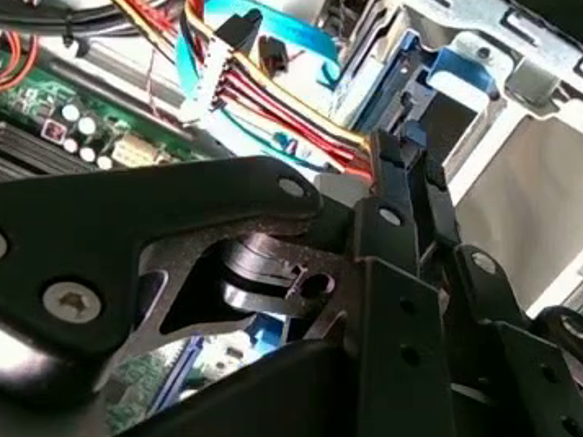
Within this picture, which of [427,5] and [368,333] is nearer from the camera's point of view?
[368,333]

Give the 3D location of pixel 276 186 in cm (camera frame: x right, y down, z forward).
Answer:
(-0.2, -0.5, 11.3)

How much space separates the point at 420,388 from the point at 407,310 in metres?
0.02

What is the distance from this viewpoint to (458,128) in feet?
0.58

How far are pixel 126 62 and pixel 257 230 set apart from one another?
0.835 ft

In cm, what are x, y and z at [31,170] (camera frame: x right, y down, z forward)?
(-13.5, -2.5, 35.3)

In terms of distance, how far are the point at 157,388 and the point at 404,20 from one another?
325mm

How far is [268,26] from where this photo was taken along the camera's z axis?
8.26 inches

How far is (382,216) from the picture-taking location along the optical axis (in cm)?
12.4

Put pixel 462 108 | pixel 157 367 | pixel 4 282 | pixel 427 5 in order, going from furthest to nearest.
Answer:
pixel 157 367 → pixel 462 108 → pixel 427 5 → pixel 4 282

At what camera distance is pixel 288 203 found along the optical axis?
112 mm

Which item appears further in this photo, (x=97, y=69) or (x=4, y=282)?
(x=97, y=69)

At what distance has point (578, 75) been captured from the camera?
0.15 meters

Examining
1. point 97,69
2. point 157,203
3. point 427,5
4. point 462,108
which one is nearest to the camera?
point 157,203

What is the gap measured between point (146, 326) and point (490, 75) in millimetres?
112

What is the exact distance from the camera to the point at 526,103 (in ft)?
0.56

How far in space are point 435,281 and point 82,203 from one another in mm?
69

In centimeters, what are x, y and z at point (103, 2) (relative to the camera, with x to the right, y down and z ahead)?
(-8.9, -10.3, 31.8)

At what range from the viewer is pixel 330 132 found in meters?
0.17

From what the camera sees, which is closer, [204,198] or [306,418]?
[306,418]

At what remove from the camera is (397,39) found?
0.18 metres

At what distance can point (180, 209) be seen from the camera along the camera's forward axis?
0.10 m

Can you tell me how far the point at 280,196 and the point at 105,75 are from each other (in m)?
0.26
